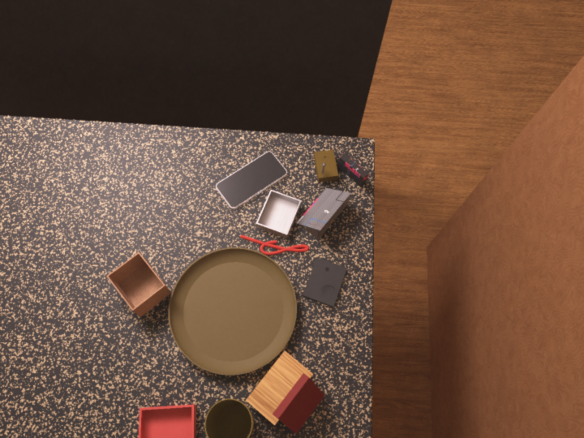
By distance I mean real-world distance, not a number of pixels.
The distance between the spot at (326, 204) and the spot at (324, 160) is 10.6 centimeters.
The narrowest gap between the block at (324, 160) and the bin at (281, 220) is 6.4 centimeters.
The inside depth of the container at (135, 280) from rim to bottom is 5.9 centimeters.
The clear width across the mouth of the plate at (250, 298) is 23.9 centimeters.
